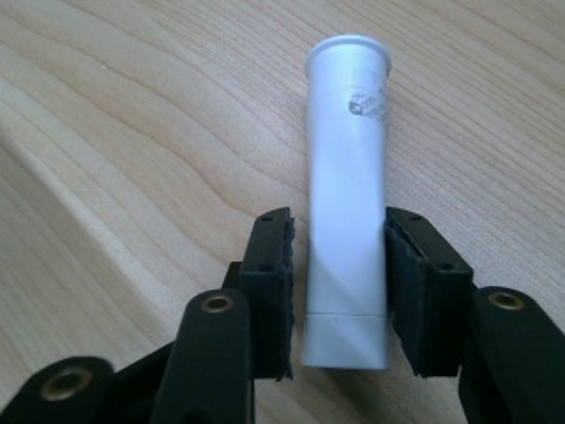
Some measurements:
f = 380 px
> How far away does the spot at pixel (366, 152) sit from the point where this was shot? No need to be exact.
0.09 m from the camera.
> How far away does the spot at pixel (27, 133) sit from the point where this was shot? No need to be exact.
0.13 m from the camera.
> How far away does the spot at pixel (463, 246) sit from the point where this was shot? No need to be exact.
0.11 m from the camera.
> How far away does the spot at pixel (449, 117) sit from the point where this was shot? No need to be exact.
0.12 m from the camera.
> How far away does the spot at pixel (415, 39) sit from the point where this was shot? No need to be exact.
0.14 m from the camera.
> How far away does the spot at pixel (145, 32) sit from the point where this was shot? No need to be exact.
0.14 m from the camera.
